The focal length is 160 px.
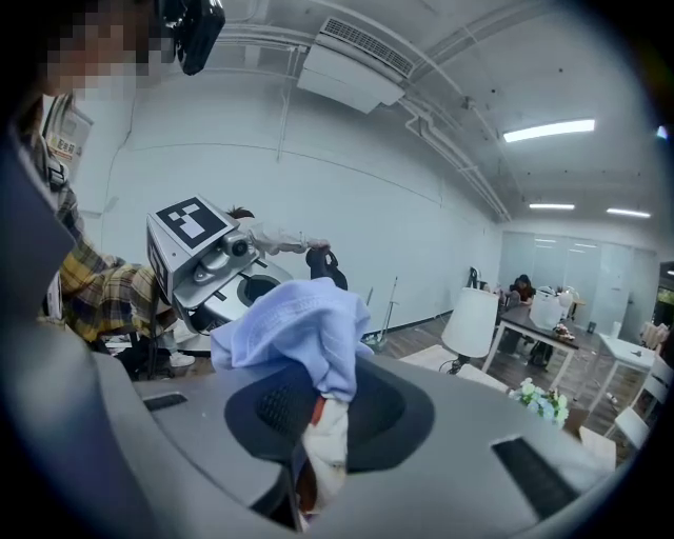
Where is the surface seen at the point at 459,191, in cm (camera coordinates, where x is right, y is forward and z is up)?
(244.0, 249.6, 153.0)

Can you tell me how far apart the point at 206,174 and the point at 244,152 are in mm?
390

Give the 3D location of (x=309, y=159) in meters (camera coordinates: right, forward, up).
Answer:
(-0.269, 1.371, 1.070)

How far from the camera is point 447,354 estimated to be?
63.2 cm

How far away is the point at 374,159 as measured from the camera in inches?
65.20

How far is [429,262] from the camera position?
2301 millimetres

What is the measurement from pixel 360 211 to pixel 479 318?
1556 mm

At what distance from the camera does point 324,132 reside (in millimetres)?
1376

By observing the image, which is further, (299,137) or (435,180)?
(435,180)

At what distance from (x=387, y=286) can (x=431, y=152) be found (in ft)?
7.703

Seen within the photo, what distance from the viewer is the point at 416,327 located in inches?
92.40

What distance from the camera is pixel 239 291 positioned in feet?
0.427

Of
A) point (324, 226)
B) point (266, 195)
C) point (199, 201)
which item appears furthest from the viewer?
point (324, 226)

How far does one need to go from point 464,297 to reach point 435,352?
45.0 cm

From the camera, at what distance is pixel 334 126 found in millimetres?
1402

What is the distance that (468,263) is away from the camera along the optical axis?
2.957 meters

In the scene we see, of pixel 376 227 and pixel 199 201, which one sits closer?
pixel 199 201

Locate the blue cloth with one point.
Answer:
(299,325)
